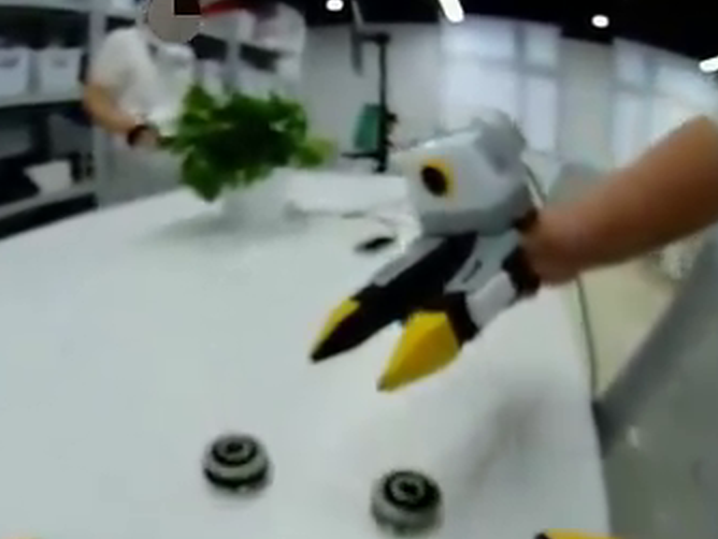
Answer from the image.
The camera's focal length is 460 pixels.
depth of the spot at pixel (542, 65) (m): 4.71
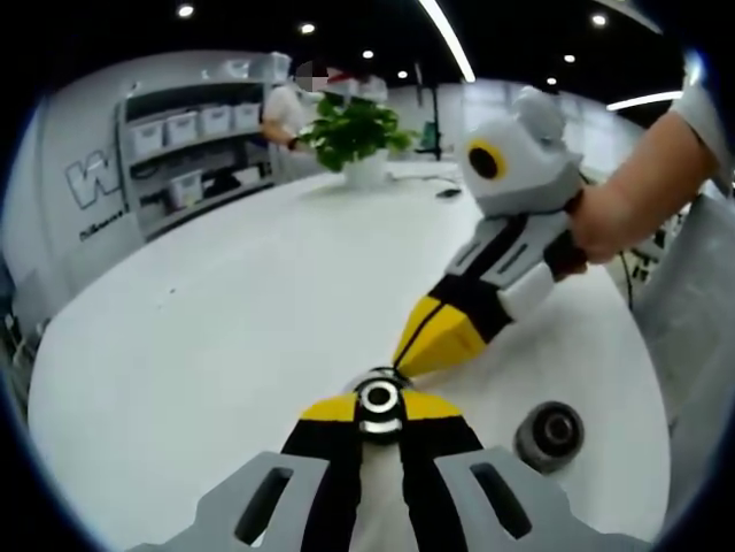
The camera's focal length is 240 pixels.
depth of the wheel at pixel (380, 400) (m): 0.13
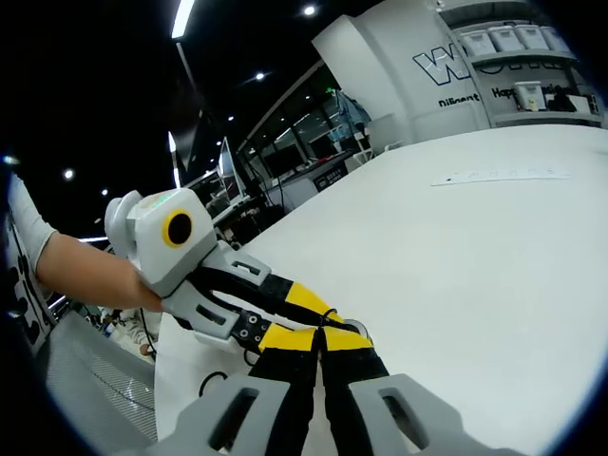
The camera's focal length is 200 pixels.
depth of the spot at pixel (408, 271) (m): 0.18
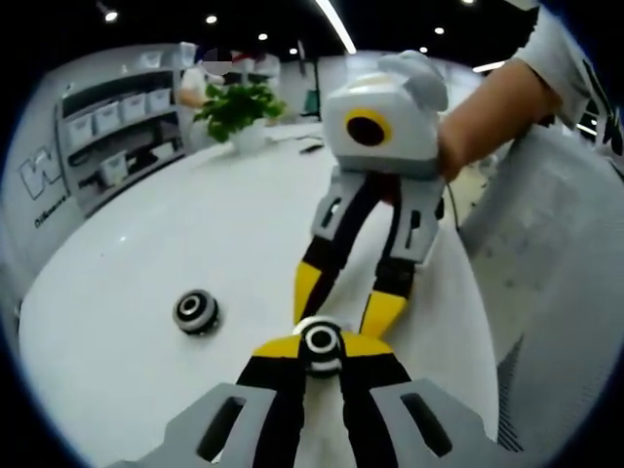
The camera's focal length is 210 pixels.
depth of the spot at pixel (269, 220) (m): 0.28
